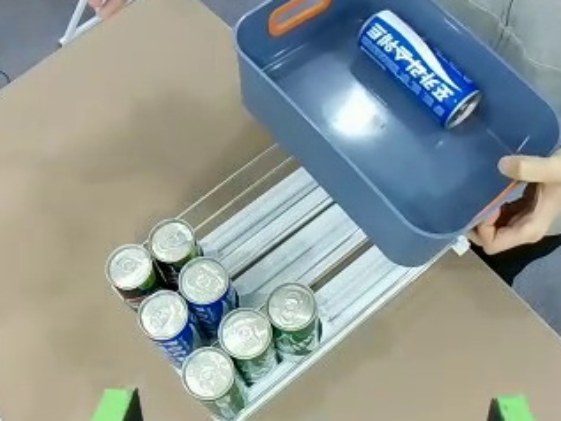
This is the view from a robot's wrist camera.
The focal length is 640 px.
Q: Relative to the camera, is pixel x=85, y=397 farther off than pixel x=445, y=160? Return JSON.
A: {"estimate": true}
Q: Work out how far pixel x=121, y=133 is from the camera's viewpoint. Give it in inches. A rough figure will do. Return JSON.
A: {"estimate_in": 35}
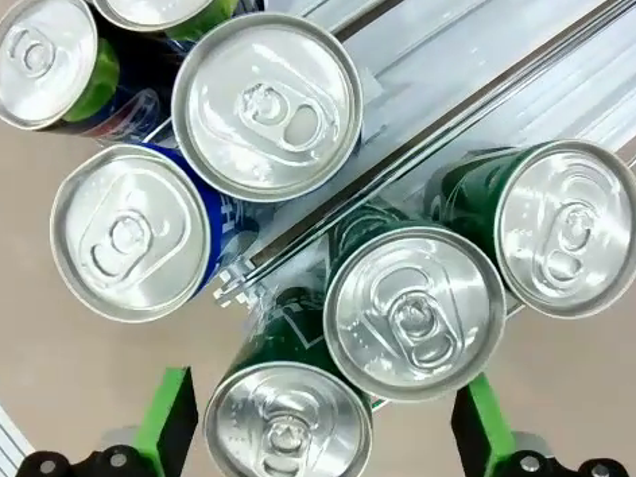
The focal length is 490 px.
Q: Relative to the camera, is pixel x=279, y=53 farther off than pixel x=200, y=457? Return JSON.
A: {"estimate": false}
Q: Work out how far pixel x=539, y=421 is from the camera's viewpoint. Give it in inches. A rough figure will do. Return JSON.
A: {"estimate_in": 11}
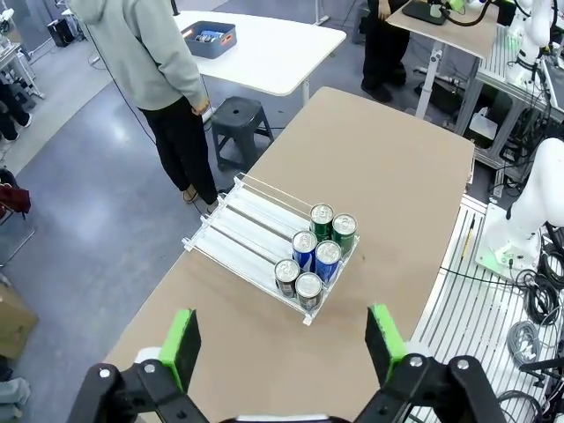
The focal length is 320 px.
Q: Relative to the camera, is pixel x=121, y=355 farther off than pixel x=456, y=268? Return JSON.
A: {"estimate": false}
Q: Work out how far pixel x=349, y=145 is from the camera's viewpoint. Give it in inches. A rough figure will do. Return JSON.
A: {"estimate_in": 37}
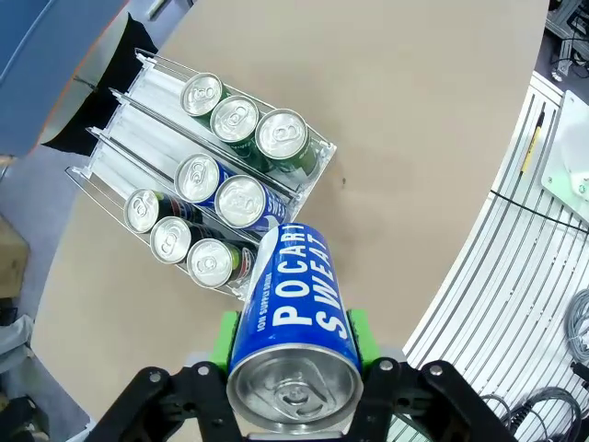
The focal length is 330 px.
Q: Relative to the camera, is pixel x=362, y=336 farther off than pixel x=449, y=107? Return JSON.
A: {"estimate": false}
Q: Work out how far pixel x=398, y=228 is from the camera's viewpoint. Give it in inches. A rough figure will do. Return JSON.
A: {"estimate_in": 17}
